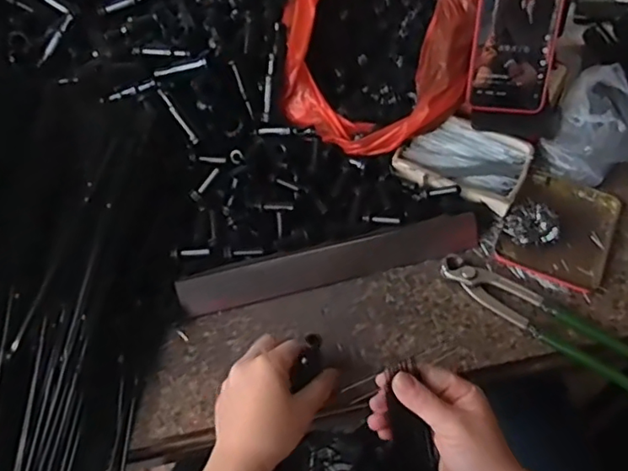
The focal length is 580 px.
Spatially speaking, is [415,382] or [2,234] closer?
[415,382]

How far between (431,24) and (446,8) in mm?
22

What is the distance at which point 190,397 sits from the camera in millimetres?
501

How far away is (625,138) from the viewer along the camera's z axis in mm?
549

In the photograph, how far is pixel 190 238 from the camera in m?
0.564

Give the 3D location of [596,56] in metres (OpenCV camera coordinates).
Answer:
(0.343, -0.217, 0.675)

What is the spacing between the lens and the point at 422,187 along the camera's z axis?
1.897 ft

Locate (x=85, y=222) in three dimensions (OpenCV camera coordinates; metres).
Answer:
(-0.201, -0.011, 0.528)

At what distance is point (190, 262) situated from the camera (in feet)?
1.806

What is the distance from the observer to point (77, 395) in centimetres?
47.6

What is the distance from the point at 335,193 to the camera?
58.3 cm

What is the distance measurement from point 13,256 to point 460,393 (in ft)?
1.260

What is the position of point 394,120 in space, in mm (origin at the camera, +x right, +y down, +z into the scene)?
(85, -120, 594)

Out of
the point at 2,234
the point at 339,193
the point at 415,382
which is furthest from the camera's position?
the point at 339,193

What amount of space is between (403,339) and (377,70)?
0.969 feet

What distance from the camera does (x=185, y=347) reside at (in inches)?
20.77

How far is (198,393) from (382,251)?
0.691 feet

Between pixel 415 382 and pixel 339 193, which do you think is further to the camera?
pixel 339 193

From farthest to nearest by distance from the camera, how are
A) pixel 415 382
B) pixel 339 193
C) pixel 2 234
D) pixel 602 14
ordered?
pixel 602 14 > pixel 339 193 > pixel 2 234 > pixel 415 382

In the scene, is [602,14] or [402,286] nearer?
[402,286]

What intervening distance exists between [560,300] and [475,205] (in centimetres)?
12.1

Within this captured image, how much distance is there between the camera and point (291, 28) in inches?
23.83

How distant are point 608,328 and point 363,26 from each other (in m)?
0.402
